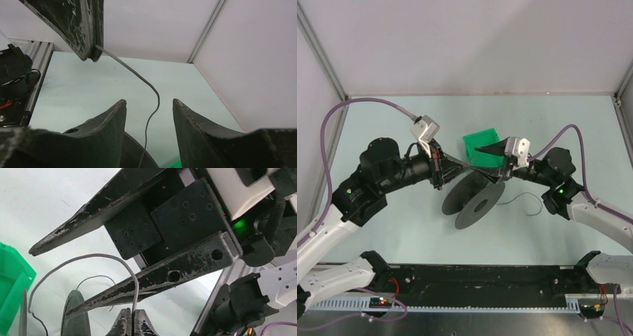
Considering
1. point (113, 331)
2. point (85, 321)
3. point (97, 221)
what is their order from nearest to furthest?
point (113, 331) < point (97, 221) < point (85, 321)

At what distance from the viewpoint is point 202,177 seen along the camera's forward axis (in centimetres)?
19.6

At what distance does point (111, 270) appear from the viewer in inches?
22.64

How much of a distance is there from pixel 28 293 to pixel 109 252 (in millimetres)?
191

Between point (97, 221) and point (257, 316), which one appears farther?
point (257, 316)

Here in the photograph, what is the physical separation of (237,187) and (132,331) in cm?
12.3

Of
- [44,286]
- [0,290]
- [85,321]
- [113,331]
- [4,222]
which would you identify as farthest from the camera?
[4,222]

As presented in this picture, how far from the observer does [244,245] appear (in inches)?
11.79

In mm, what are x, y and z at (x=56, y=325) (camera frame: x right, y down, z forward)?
(-157, 126, 461)

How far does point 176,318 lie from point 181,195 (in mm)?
417

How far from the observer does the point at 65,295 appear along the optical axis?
501 millimetres

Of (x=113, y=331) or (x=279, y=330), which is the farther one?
(x=279, y=330)

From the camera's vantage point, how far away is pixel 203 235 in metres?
0.199

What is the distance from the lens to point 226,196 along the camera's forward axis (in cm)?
19.1

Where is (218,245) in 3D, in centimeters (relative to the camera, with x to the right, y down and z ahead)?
(4.5, -0.4, 18.4)

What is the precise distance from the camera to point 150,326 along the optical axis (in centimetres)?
11.5

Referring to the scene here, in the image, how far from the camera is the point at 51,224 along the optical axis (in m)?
0.580

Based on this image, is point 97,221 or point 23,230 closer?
point 97,221

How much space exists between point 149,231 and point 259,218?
0.426 feet

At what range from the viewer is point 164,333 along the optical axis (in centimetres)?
54.3

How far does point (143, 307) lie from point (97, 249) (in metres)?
0.157

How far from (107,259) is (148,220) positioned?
37.9 centimetres

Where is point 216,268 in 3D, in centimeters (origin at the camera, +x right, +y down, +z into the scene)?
(4.5, 1.2, 18.8)
